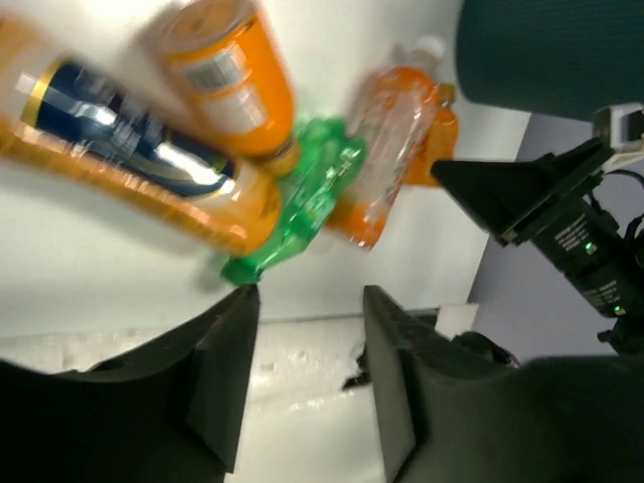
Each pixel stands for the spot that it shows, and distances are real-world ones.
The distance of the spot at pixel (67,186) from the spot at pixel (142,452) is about 8.8 in.
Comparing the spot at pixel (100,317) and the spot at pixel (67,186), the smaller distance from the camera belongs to the spot at pixel (67,186).
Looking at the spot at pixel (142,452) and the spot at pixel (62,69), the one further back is the spot at pixel (62,69).
